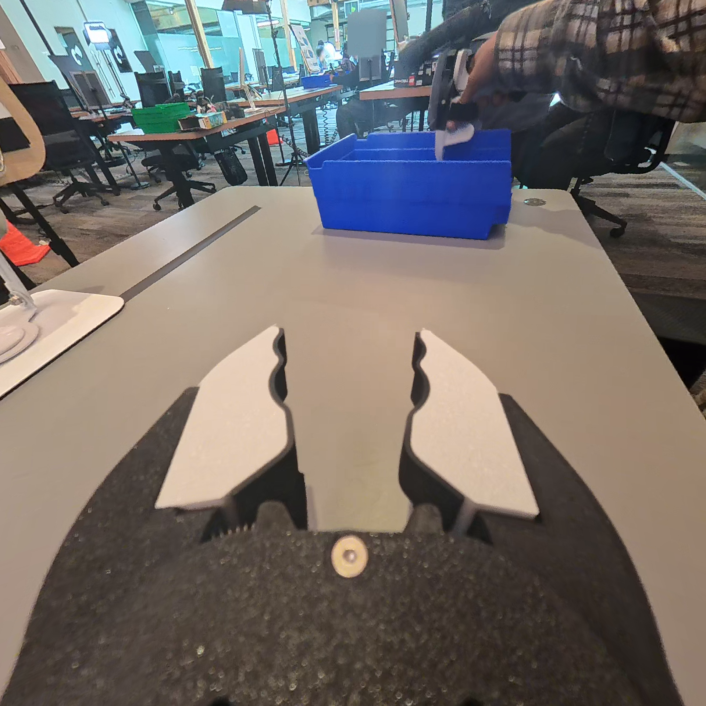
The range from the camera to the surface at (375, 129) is three thousand three hundred twenty-five millimetres.
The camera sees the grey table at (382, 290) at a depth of three hundred fifty-seven millimetres.
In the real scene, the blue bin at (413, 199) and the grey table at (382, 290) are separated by one hundred sixty-two millimetres, point to point.
